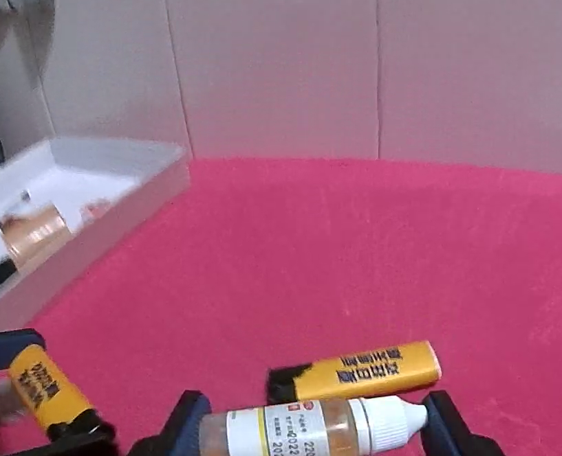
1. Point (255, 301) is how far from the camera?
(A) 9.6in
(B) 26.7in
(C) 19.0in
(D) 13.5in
A
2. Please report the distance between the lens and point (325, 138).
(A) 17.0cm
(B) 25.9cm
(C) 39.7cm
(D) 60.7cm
C
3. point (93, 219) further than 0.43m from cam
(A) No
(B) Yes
A
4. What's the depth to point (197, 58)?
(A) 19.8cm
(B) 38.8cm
B
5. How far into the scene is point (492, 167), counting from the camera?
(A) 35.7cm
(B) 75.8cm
A
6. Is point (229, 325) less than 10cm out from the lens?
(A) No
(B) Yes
A
